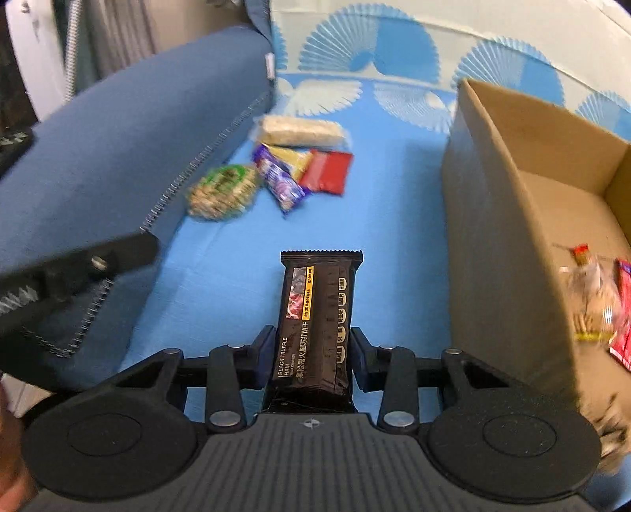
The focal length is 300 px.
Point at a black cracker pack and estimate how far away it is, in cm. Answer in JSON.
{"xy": [312, 365], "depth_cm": 13.1}
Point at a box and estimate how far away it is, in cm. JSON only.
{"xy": [537, 182], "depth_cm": 28.4}
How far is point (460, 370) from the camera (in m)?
0.07
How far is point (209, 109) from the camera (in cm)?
32.4
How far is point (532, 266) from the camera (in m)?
0.10
